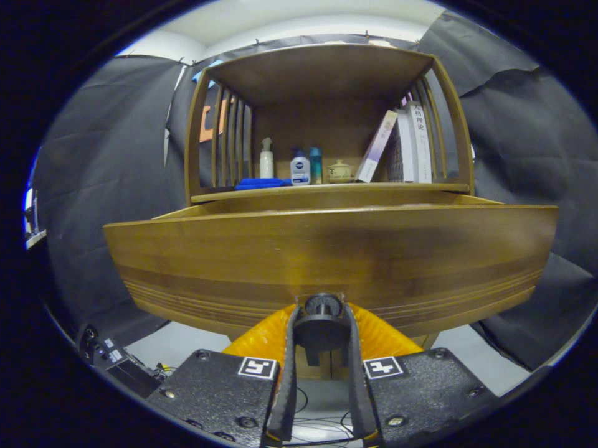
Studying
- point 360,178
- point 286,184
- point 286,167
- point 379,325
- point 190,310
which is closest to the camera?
point 379,325

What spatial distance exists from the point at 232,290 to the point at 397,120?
555mm

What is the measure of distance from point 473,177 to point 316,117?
0.542 metres

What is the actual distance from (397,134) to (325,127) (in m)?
0.254

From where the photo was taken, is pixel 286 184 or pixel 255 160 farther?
pixel 255 160

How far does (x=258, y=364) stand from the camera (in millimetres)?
60

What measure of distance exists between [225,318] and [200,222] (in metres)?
0.098

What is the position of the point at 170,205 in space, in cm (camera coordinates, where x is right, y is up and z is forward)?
(-79.9, 13.4, 103.9)

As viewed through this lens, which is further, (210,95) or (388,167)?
(210,95)

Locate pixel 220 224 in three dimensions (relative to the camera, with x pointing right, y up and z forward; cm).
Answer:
(-5.4, -0.1, 13.1)

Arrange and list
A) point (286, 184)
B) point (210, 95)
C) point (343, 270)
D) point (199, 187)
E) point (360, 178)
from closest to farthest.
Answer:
point (343, 270), point (199, 187), point (360, 178), point (286, 184), point (210, 95)

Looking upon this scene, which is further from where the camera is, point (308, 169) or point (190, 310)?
point (308, 169)

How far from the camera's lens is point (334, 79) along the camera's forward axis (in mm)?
424

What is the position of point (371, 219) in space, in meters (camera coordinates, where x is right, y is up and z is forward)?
(0.043, 0.003, 0.115)

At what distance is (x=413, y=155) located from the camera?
0.416 metres

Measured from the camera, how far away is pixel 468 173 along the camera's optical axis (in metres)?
0.248

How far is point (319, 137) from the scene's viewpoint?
1.999 feet

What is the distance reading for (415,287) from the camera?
0.121m

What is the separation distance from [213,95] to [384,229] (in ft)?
4.477

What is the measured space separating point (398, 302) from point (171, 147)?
1.392 m

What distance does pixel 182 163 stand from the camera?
3.304 feet

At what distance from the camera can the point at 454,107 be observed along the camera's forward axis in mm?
228

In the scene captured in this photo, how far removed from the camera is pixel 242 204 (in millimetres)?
360
